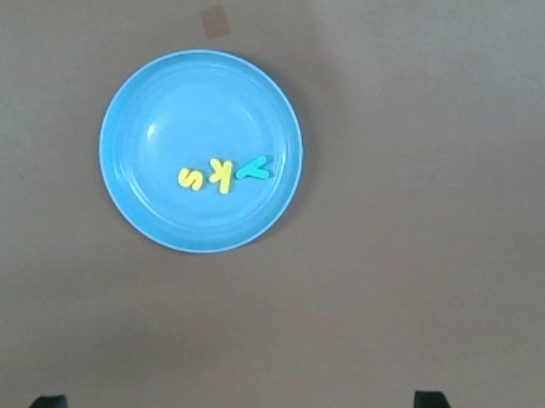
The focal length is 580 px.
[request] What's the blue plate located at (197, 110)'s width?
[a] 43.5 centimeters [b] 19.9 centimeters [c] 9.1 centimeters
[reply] [b]
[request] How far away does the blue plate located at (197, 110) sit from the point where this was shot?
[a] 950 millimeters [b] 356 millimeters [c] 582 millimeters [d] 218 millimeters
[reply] [c]
